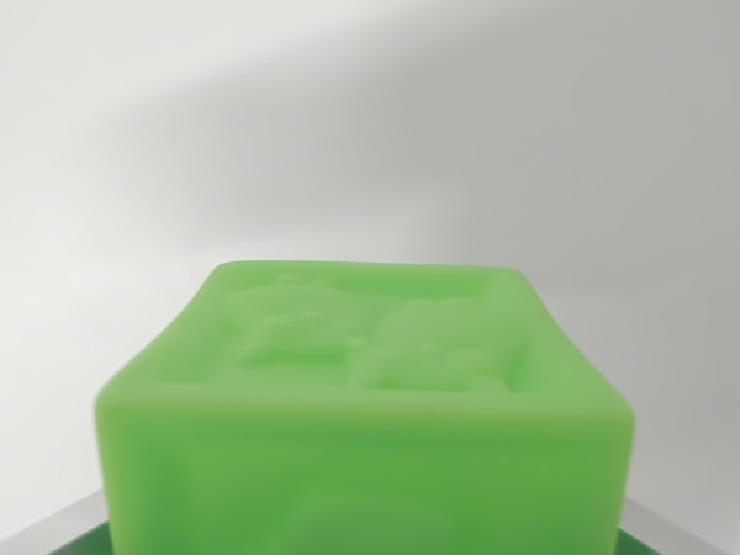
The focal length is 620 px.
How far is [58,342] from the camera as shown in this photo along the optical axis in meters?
0.193

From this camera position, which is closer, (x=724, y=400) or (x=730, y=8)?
(x=730, y=8)

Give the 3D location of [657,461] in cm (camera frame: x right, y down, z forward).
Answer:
(9.2, 5.9, 19.8)

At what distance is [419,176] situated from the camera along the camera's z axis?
176mm

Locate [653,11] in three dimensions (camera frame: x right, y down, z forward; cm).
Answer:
(7.3, -6.9, 16.3)

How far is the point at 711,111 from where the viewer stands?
0.555 ft

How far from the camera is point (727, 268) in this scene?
18.1 centimetres

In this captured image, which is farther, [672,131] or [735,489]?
[735,489]

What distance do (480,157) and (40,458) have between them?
16.8cm

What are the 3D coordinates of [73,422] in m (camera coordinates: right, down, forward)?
(-0.094, 0.046, 0.200)

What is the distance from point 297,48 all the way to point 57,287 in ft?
0.328

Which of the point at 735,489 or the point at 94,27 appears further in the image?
the point at 735,489

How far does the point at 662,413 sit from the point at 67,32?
0.204 metres

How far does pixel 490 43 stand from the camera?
0.546ft

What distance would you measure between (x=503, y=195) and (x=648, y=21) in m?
0.057

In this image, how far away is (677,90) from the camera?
168mm

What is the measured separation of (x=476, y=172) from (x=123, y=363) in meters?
0.121

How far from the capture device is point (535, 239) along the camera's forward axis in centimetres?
18.0

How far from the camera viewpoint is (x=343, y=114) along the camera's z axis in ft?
0.565

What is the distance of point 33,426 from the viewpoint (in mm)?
201
